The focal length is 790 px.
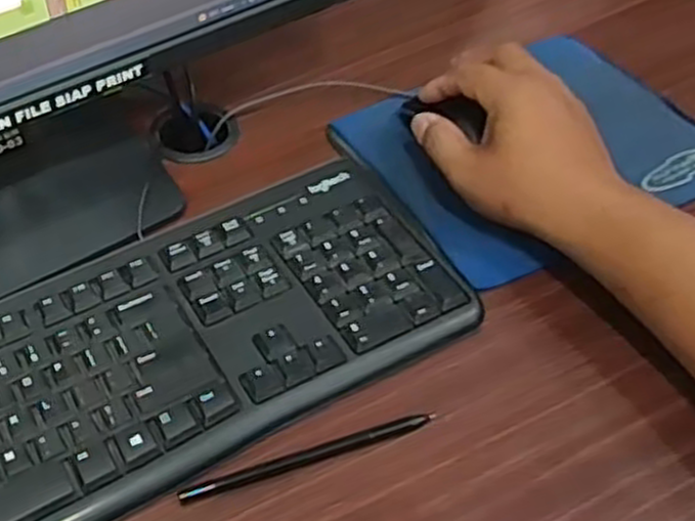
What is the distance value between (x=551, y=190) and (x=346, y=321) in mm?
135

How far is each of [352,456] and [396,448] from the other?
23 millimetres

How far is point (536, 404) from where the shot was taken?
0.453 meters

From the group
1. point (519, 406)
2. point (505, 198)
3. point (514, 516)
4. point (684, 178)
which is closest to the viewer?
point (514, 516)

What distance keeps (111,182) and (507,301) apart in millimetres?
262

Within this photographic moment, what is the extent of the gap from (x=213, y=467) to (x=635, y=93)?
15.89 inches

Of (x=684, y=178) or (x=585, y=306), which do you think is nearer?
(x=585, y=306)

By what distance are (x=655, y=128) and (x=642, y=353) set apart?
19.3 cm

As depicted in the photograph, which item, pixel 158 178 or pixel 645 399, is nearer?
pixel 645 399

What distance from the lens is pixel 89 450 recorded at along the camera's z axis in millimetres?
387

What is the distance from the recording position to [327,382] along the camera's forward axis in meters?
0.436

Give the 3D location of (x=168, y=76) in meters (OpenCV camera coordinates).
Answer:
(-0.132, -0.136, 0.576)

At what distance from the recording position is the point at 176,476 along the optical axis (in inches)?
15.61

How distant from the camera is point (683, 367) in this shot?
464mm

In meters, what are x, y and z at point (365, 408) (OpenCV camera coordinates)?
(0.008, 0.080, 0.435)

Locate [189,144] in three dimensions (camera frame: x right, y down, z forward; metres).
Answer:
(-0.121, -0.088, 0.600)

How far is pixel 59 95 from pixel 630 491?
0.382 m

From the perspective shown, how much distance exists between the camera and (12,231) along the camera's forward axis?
48.0 centimetres

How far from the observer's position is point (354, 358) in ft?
1.457

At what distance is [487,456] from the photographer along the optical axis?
16.90 inches

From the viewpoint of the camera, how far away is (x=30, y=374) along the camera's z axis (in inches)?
16.14

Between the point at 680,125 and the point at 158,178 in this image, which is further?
the point at 680,125

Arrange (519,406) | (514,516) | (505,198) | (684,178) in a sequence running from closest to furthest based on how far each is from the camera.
(514,516) → (519,406) → (505,198) → (684,178)
